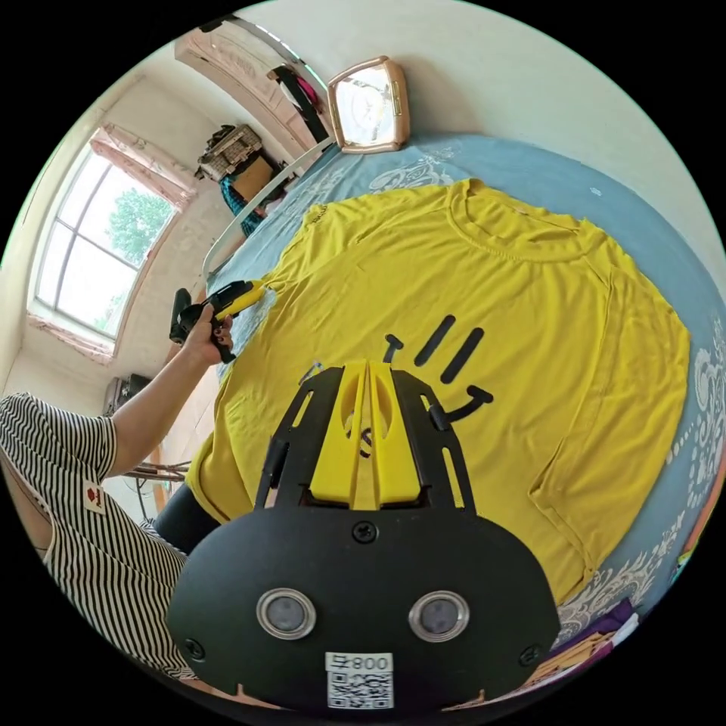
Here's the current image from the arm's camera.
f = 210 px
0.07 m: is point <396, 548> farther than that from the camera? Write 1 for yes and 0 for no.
0
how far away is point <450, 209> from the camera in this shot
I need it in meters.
0.297
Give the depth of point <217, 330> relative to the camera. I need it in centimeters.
32.8
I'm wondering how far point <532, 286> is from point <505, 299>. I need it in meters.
0.045
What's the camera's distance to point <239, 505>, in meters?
0.316
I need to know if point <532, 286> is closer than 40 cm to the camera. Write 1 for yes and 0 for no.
1
